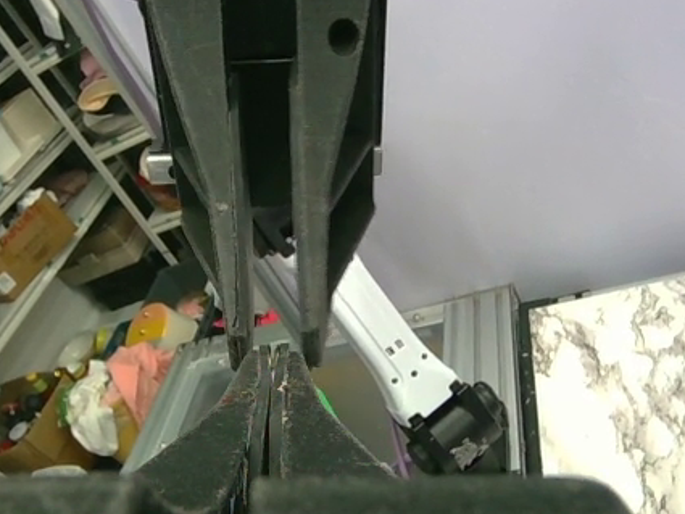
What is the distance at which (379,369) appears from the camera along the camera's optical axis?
22.13 inches

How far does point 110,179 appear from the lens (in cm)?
268.7

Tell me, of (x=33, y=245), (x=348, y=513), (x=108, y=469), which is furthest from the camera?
(x=33, y=245)

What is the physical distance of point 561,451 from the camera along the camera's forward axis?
65.0cm

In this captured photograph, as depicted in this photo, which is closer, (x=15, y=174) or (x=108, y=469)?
(x=108, y=469)

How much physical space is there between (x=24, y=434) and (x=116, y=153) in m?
1.256

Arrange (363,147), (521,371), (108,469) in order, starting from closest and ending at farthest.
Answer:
1. (363,147)
2. (521,371)
3. (108,469)

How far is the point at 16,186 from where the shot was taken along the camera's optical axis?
90.85 inches

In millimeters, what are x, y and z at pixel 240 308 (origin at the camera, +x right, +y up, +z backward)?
(-25, -13, -154)

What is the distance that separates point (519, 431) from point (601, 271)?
257mm

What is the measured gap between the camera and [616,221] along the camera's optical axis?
2.538 feet

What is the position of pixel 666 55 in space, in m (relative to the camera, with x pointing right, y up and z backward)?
(0.317, 0.197, -0.643)

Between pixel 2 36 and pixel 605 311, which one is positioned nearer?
pixel 605 311

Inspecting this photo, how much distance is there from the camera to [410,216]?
81.8 cm

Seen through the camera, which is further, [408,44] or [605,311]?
[605,311]

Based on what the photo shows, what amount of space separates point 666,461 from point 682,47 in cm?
39.6

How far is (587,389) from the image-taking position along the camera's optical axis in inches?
27.33

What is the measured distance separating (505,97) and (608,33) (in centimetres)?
11.4

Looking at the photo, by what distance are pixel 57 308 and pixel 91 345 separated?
337 mm

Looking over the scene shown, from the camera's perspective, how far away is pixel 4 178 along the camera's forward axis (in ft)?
7.511

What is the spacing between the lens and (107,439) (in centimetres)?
200.0

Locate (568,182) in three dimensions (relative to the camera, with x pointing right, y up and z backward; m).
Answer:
(0.260, 0.085, -0.750)

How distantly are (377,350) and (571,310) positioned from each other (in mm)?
340
